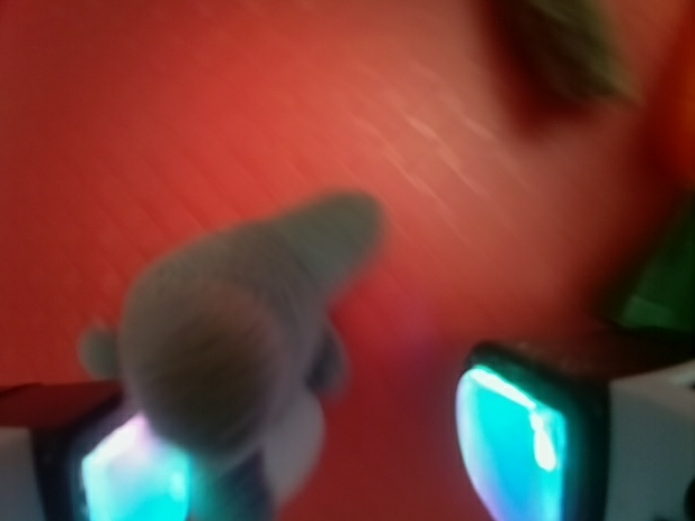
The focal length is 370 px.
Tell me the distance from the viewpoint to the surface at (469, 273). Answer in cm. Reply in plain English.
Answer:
Along the camera's viewing axis, the surface at (469, 273) is 7.8 centimetres out.
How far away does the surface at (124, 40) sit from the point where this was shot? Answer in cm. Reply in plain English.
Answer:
The camera sees the surface at (124, 40) at a depth of 7.8 centimetres.
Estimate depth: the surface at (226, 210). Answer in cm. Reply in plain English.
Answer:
The z-distance from the camera to the surface at (226, 210) is 7.9 centimetres.
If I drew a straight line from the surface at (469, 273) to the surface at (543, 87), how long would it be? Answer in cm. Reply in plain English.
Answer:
The distance of the surface at (469, 273) from the surface at (543, 87) is about 4.1 centimetres.
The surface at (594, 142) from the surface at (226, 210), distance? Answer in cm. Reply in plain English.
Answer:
Taking depth into account, the surface at (594, 142) and the surface at (226, 210) are 7.9 centimetres apart.
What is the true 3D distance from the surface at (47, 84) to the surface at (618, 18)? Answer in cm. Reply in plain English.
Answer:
distance from the surface at (47, 84) to the surface at (618, 18) is roughly 13.0 centimetres
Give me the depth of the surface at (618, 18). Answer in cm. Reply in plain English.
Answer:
The z-distance from the camera to the surface at (618, 18) is 7.4 centimetres.
